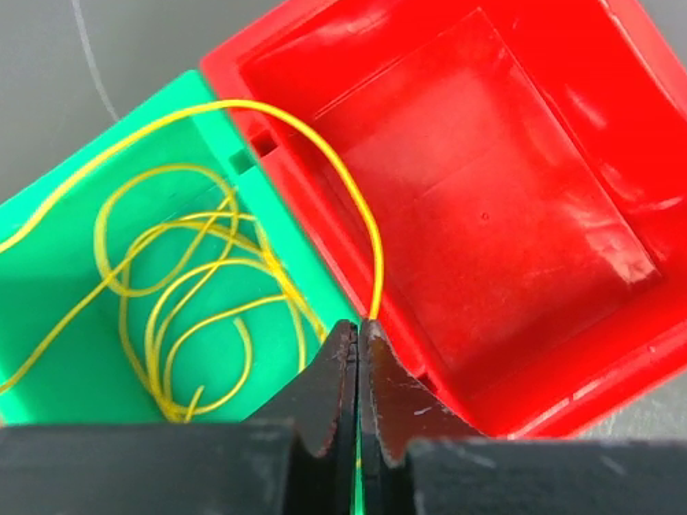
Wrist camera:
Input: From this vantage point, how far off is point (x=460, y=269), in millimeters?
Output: Depth: 236 millimeters.
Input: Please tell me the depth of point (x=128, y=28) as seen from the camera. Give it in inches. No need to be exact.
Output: Somewhere near 10 inches.
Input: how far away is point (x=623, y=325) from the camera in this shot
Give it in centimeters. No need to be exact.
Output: Looks like 21 centimeters.
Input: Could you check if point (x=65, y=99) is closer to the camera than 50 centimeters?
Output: yes
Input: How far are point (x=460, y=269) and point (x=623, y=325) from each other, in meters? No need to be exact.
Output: They're about 0.07 meters apart.
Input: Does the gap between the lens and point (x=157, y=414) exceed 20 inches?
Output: no
